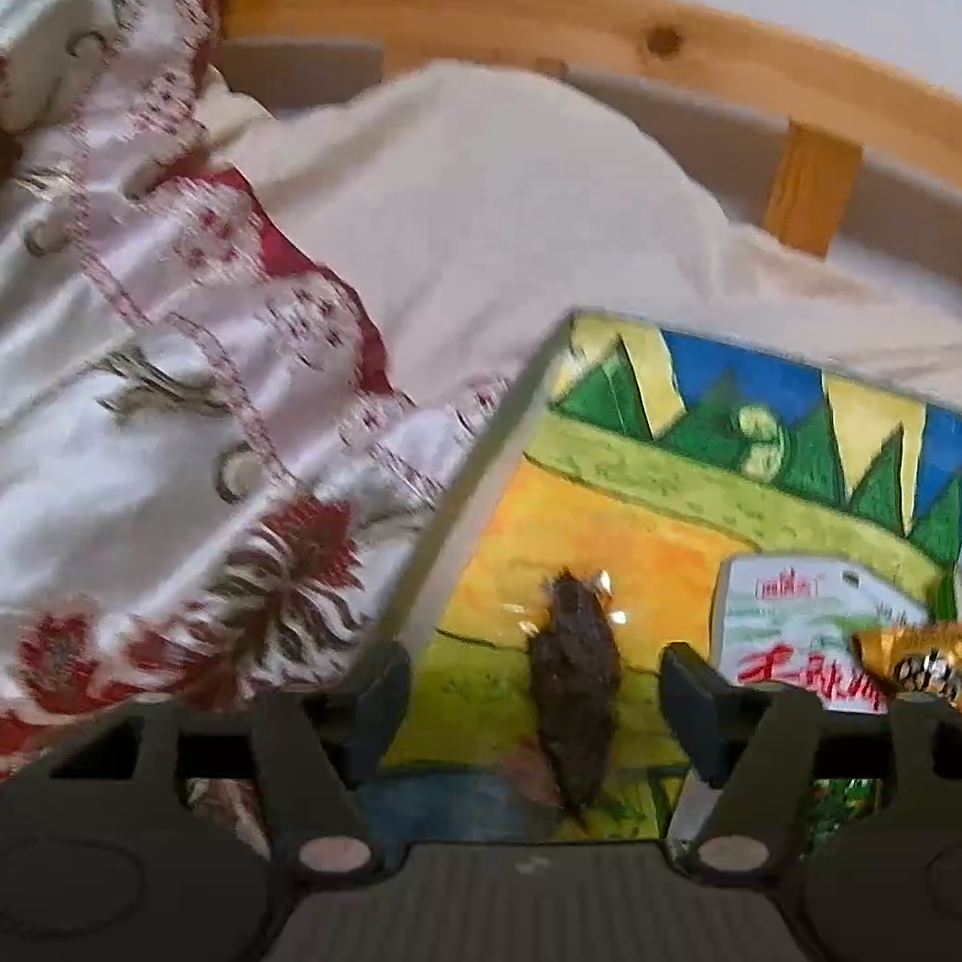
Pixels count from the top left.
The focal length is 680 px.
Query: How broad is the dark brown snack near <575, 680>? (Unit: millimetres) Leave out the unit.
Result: 27
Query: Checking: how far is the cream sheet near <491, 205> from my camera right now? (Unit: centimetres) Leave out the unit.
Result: 32.2
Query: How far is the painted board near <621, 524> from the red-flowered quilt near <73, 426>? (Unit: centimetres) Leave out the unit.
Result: 20.3
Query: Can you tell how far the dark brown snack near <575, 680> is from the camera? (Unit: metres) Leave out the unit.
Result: 0.201
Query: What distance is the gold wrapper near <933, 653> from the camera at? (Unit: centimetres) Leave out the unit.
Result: 18.2
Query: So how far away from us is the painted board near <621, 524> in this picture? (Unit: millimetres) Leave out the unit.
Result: 254
